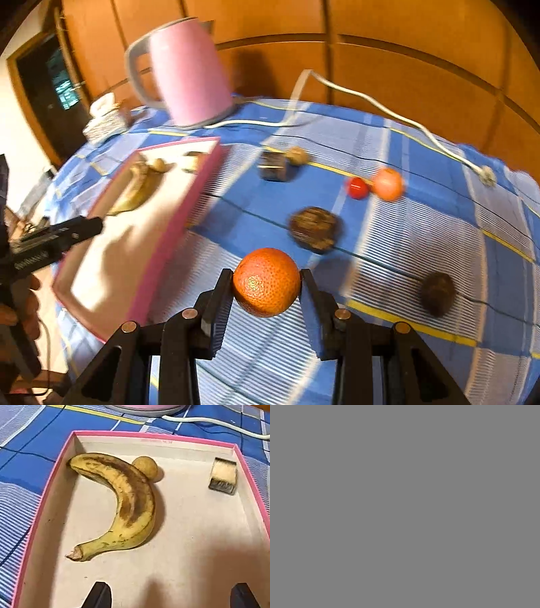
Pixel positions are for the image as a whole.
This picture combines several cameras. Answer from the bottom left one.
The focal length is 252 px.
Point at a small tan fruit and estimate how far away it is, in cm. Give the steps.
Pixel: (146, 467)
Edges: (137, 457), (157, 475)
Apparent size = √((157 - 137)² + (475 - 457)²) = 27 px
Physical size ≈ 2.6 cm
Distance from the camera = focal length · physical size / apparent size = 252 · 2.6 / 27 = 24.3 cm
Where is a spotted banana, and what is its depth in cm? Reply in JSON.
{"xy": [123, 505], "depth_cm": 19.9}
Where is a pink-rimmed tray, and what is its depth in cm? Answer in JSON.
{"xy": [262, 505], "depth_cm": 21.9}
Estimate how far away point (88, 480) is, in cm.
24.0
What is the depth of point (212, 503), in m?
0.246
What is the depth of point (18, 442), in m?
0.273
